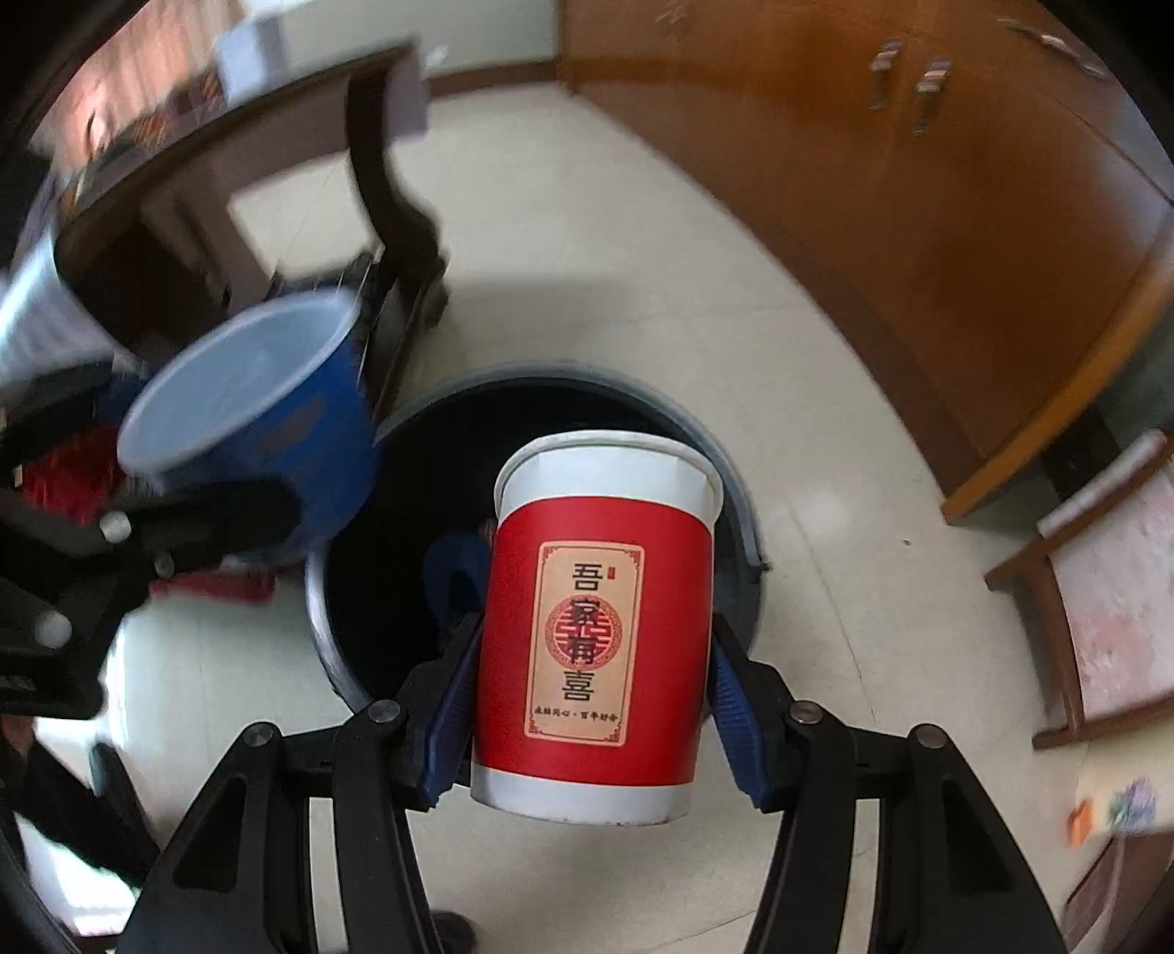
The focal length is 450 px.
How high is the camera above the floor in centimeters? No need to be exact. 45 cm
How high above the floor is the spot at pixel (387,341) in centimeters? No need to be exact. 9 cm
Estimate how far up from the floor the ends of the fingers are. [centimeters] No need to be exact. 32 cm
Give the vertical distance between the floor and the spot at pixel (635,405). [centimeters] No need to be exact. 24 cm
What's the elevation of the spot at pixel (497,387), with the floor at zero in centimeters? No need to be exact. 24 cm
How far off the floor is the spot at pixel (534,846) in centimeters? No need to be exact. 0 cm
